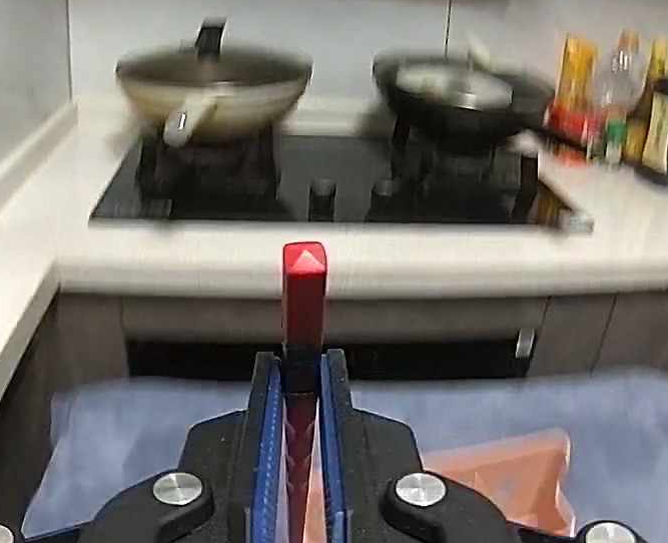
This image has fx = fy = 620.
Say the depth of the surface at (x=648, y=143).
(1) 44.0 inches
(2) 7.0 inches
(3) 23.8 inches
(4) 12.9 inches

(1) 44.0 inches

Depth to the surface at (x=99, y=211), please.
(1) 32.9 inches
(2) 150.4 inches
(3) 70.3 inches

(1) 32.9 inches

The surface at (x=33, y=70) — depth?
(1) 37.3 inches
(2) 81.9 inches

(1) 37.3 inches

